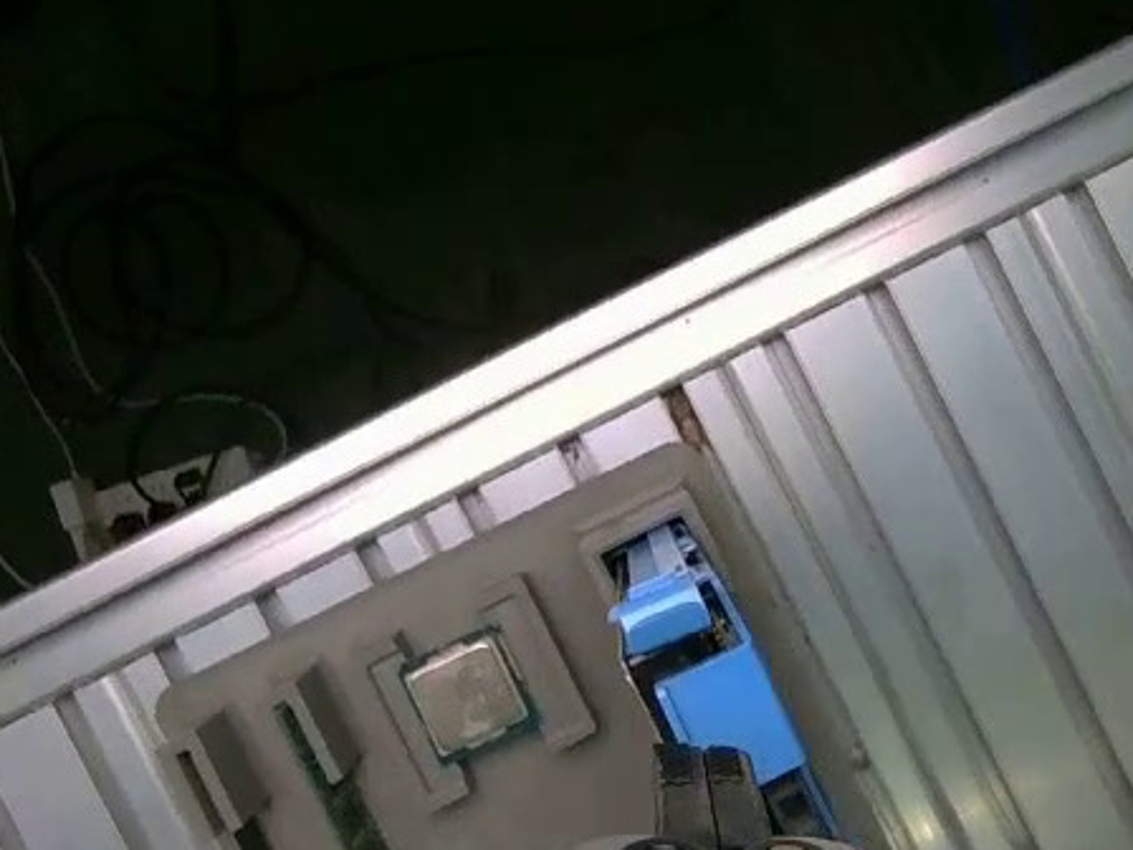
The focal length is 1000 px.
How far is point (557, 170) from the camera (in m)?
1.174
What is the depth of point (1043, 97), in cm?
35.0
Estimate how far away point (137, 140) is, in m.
1.169
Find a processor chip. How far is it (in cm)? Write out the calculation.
Pixel: (466, 694)
Endpoints: (444, 651), (490, 741)
Size in pixels = √((490 − 444)² + (741 − 651)²) = 101 px
Real size ≈ 3.4 cm
Distance from the camera = focal length × real size / size in pixels = 1000 × 3.4 / 101 = 33.7 cm
